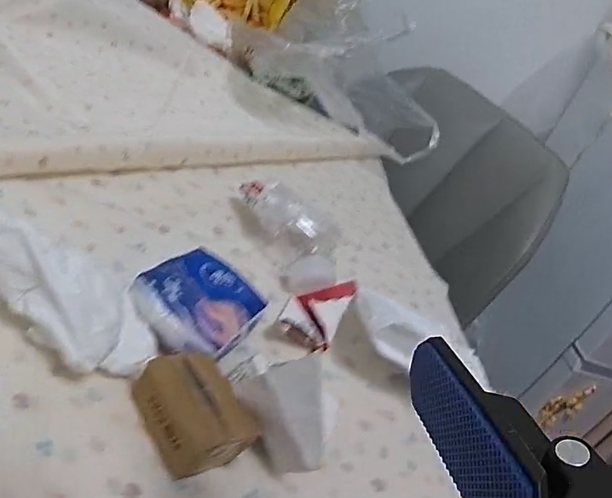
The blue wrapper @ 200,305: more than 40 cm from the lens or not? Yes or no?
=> no
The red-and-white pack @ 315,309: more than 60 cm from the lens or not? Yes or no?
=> no
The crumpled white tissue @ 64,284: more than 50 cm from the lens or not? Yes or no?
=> no
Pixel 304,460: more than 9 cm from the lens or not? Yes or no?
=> yes
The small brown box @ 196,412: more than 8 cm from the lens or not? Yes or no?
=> yes
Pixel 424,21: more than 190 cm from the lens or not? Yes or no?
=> no
